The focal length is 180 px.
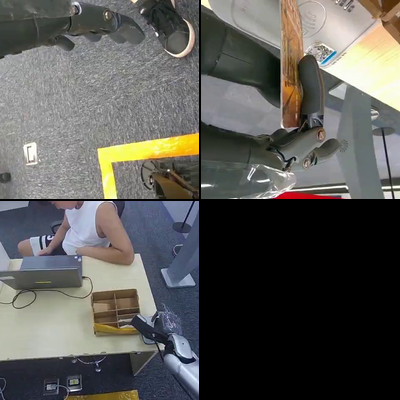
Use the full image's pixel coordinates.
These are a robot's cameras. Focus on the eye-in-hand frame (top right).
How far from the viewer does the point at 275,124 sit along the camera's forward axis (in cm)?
233.2

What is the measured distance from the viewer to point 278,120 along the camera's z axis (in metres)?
2.236

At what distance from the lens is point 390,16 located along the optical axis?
78mm

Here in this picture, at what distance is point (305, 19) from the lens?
139mm
